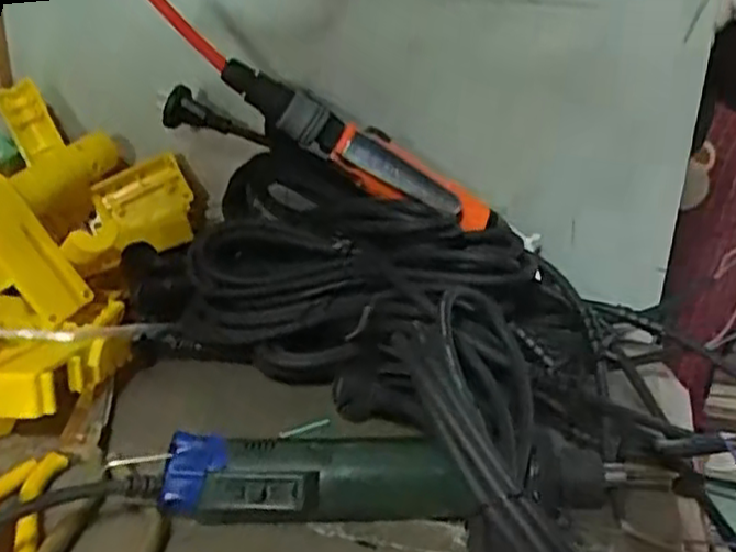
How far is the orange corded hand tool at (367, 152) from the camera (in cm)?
52.7
